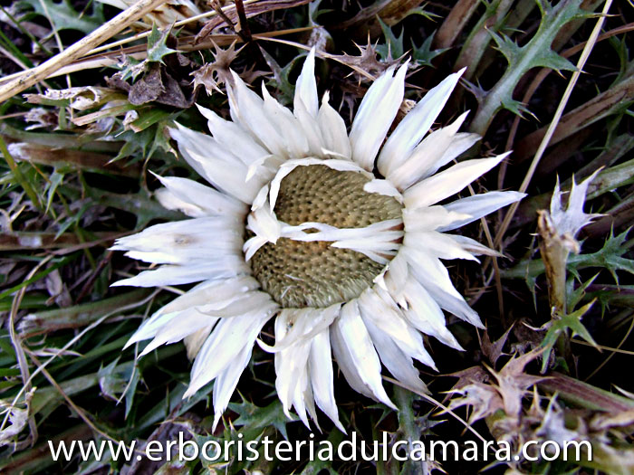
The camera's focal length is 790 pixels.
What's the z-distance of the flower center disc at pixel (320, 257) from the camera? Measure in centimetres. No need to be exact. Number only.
19
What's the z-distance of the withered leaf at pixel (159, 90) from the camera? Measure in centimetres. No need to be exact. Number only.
19
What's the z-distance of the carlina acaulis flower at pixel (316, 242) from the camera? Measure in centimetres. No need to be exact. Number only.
20
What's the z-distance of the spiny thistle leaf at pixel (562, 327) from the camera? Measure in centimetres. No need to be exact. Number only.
17
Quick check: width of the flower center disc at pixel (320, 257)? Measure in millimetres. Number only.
37
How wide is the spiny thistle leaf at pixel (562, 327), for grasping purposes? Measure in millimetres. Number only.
11
